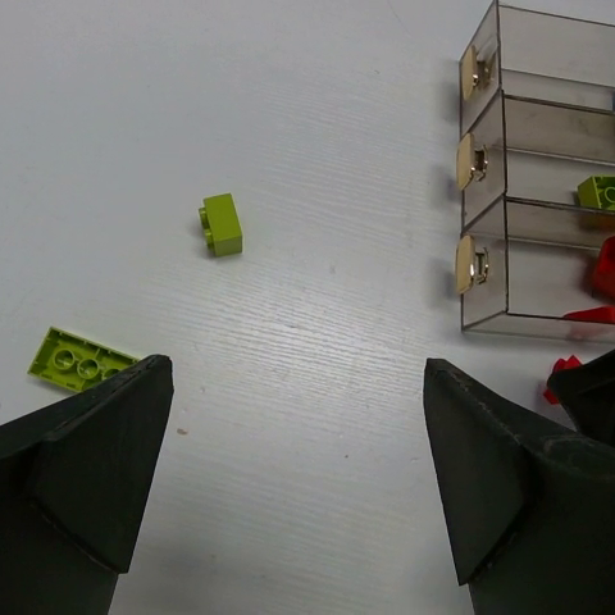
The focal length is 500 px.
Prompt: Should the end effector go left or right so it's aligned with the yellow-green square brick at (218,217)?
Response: left

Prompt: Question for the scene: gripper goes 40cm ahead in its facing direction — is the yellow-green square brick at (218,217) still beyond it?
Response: No.

